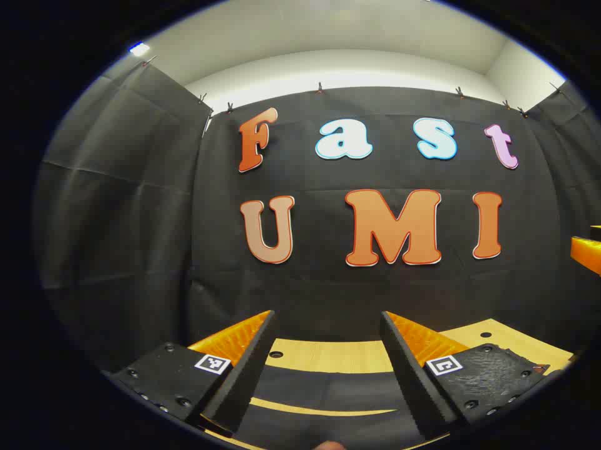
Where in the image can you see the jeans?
[330, 390]

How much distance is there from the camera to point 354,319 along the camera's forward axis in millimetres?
700

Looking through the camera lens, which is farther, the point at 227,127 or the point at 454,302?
the point at 227,127

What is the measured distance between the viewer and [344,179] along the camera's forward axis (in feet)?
2.468

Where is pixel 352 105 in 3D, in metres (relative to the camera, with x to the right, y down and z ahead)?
(0.220, -0.644, 0.762)

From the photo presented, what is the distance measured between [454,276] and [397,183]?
46.2 cm

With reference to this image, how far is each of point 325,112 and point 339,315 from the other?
1019 mm

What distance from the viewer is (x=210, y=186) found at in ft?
3.270

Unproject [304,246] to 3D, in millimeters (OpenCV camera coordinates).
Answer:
(15, 98, 798)

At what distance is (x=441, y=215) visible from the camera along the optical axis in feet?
1.972

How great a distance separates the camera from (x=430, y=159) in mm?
637

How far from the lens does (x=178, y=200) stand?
0.960 metres

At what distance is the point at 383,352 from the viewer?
57.4cm

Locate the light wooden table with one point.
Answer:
(330,356)

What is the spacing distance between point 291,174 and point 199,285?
818mm

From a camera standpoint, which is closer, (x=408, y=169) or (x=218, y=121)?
(x=408, y=169)

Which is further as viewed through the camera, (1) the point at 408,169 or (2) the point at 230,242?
(2) the point at 230,242

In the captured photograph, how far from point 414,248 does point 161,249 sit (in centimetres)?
112.4

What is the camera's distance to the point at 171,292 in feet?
2.679
